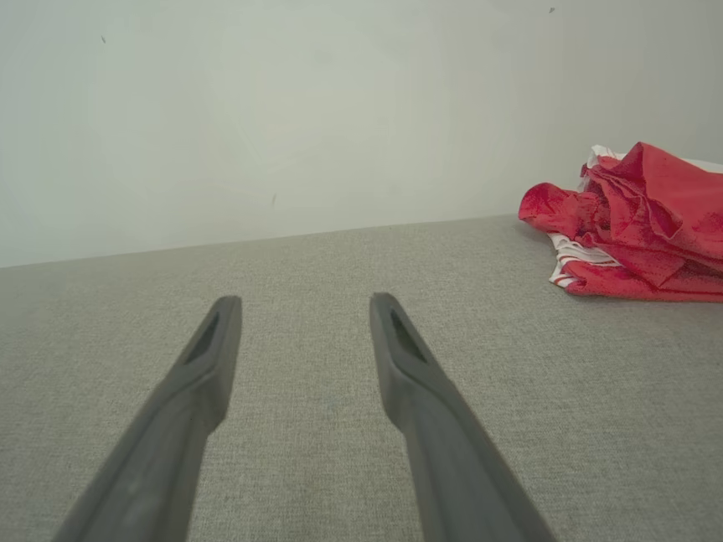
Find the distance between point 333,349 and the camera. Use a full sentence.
The camera is separated from point 333,349 by 269 millimetres.

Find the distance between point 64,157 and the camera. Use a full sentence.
The camera is separated from point 64,157 by 590 millimetres.

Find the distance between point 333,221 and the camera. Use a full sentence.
The camera is separated from point 333,221 by 651 millimetres.

